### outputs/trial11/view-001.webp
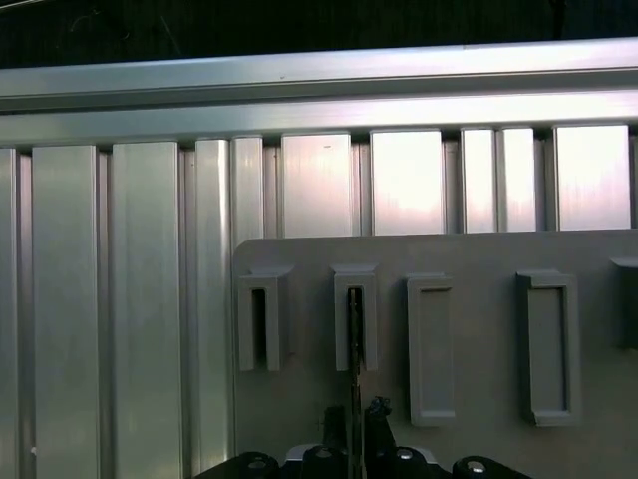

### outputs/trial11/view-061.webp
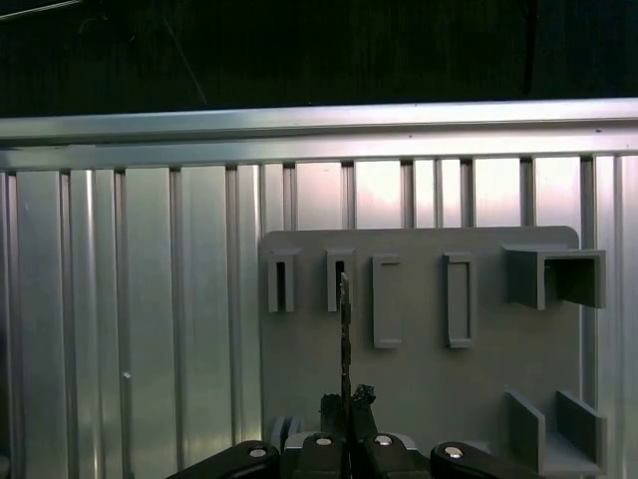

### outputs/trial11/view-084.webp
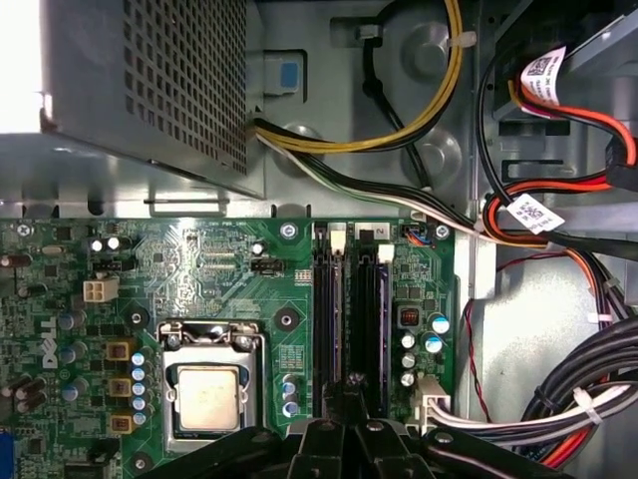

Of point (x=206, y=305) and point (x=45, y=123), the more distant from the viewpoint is point (x=206, y=305).
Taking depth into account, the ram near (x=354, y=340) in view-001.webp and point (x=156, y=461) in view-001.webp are 11 centimeters apart.
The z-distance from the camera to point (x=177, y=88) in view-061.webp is 110 centimeters.
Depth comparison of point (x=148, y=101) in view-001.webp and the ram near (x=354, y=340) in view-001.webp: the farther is point (x=148, y=101) in view-001.webp.
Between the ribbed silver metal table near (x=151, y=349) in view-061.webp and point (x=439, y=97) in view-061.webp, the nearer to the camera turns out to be the ribbed silver metal table near (x=151, y=349) in view-061.webp.
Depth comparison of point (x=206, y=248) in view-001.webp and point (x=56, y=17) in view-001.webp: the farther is point (x=56, y=17) in view-001.webp.
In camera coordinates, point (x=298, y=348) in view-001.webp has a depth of 17 centimeters.
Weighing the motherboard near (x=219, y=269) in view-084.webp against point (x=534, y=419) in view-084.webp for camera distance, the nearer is point (x=534, y=419) in view-084.webp.
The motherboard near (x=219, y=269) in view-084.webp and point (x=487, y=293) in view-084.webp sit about 13 centimeters from each other.
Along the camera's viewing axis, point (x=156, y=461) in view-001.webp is 18 centimeters out.
